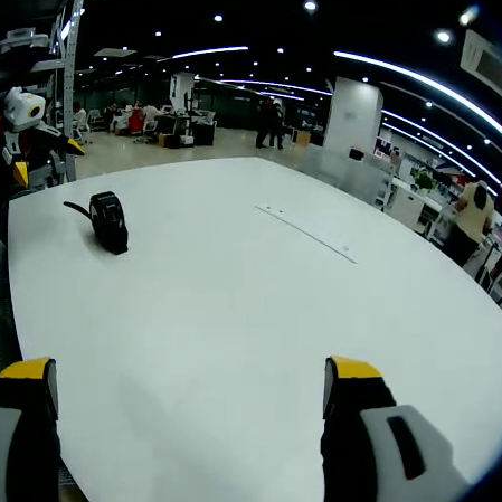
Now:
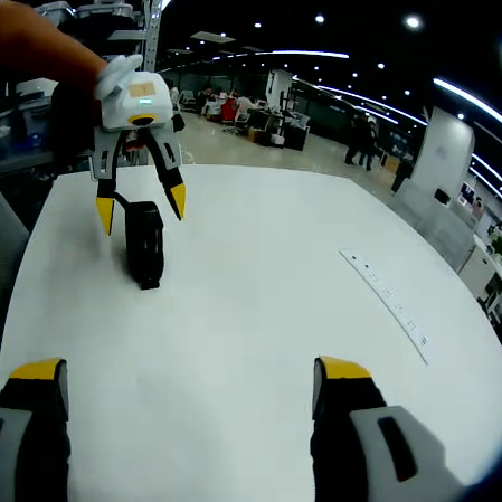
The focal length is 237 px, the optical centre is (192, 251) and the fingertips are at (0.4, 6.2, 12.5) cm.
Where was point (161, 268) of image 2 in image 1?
[126, 238]
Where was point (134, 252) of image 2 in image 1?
[104, 228]
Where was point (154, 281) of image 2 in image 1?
[123, 247]
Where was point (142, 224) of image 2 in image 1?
[108, 205]
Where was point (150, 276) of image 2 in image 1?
[119, 245]
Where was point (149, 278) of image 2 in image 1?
[118, 247]
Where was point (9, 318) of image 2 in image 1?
[13, 303]
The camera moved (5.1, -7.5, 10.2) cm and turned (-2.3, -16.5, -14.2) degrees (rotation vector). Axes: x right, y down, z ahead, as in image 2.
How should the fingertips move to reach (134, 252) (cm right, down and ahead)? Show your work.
Match in image 1: (104, 228)
Lens distortion: too large to triangulate
Depth ≈ 28.3 cm
Right of the camera = (x - centre x) · depth / focal length = (134 - 192) · 28.3 / 237 = -6.9 cm
Down from the camera = (y - centre y) · depth / focal length = (252 - 251) · 28.3 / 237 = 0.1 cm
From the fingertips = (right, down, depth) - fingertips = (-6.9, 0.1, 28.3) - (0.4, 6.2, 12.5) = (-7.3, -6.1, 15.8) cm
Between the fingers? no
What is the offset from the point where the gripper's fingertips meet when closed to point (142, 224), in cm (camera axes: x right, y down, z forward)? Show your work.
Match in image 1: (108, 205)
Lens distortion: too large to triangulate
Depth ≈ 27.4 cm
Right of the camera = (x - centre x) · depth / focal length = (142 - 192) · 27.4 / 237 = -5.8 cm
Down from the camera = (y - centre y) · depth / focal length = (224 - 251) · 27.4 / 237 = -3.1 cm
From the fingertips = (right, down, depth) - fingertips = (-5.8, -3.1, 27.4) - (0.4, 6.2, 12.5) = (-6.2, -9.3, 14.9) cm
Between the fingers? no
